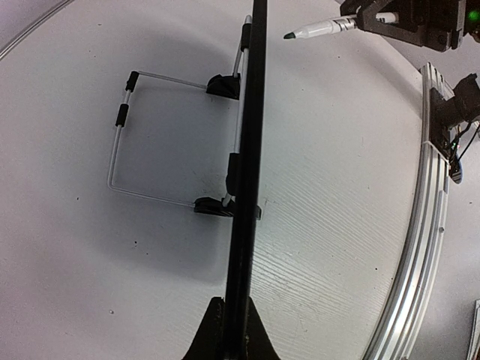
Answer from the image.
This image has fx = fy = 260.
What about the marker at (346, 22), within 20 centimeters of the jaw tips? Write 1 for yes and 0 for no. Answer: 1
With depth held fixed, what translation aligns the gripper with the black bar at (237, 292)? Answer: Right by 0.1 centimeters; up by 3.1 centimeters
